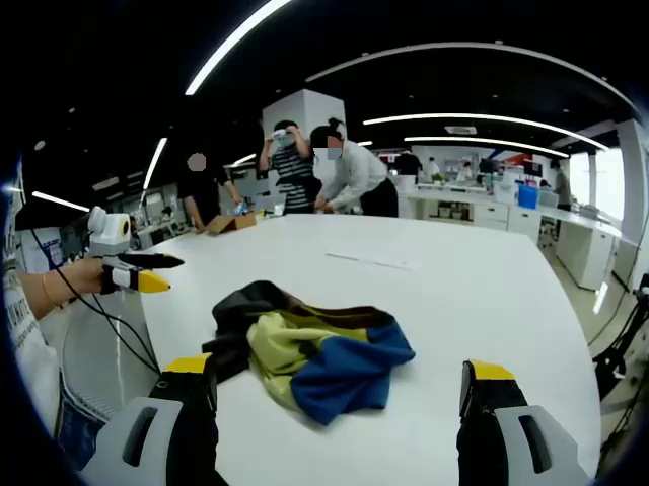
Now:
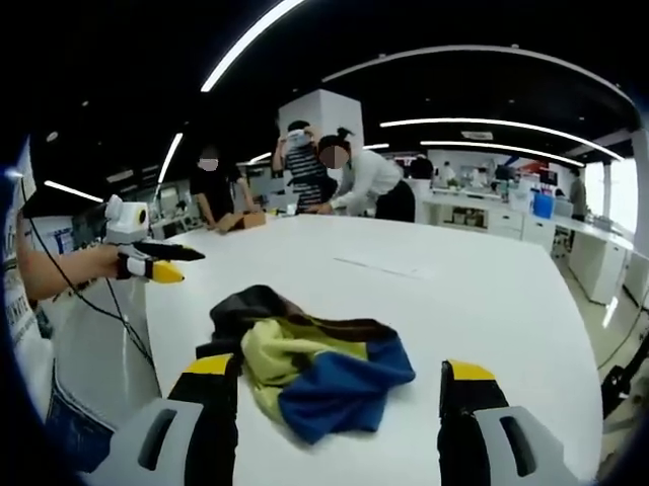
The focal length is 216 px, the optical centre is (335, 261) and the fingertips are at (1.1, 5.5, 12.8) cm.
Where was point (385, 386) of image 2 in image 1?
[388, 366]
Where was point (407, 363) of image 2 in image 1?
[406, 344]
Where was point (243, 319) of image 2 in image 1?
[247, 314]
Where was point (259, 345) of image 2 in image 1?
[267, 336]
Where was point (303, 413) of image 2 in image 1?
[316, 396]
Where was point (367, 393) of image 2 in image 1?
[372, 374]
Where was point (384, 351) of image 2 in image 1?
[383, 336]
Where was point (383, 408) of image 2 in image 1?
[388, 387]
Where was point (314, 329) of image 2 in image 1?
[316, 319]
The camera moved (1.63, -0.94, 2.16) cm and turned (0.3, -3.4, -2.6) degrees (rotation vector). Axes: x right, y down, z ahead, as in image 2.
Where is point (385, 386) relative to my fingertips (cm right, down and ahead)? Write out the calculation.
Same point in image 1: (388, 366)
Lens distortion: too large to triangulate
Depth by eye ≈ 21.6 cm
Right of the camera ≈ 5.9 cm
Down from the camera ≈ 14.6 cm
From the fingertips = (right, down, depth) - fingertips = (5.9, 14.6, 21.6) - (1.1, 5.5, 12.8) = (4.8, 9.1, 8.8) cm
Would closing now pinch that exact spot? no
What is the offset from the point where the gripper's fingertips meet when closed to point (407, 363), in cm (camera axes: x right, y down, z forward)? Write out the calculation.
Same point in image 1: (406, 344)
Lens distortion: too large to triangulate
Depth by eye ≈ 23.6 cm
Right of the camera ≈ 9.0 cm
Down from the camera ≈ 12.8 cm
From the fingertips = (right, down, depth) - fingertips = (9.0, 12.8, 23.6) - (1.1, 5.5, 12.8) = (7.9, 7.3, 10.8) cm
Would closing now pinch that exact spot? no
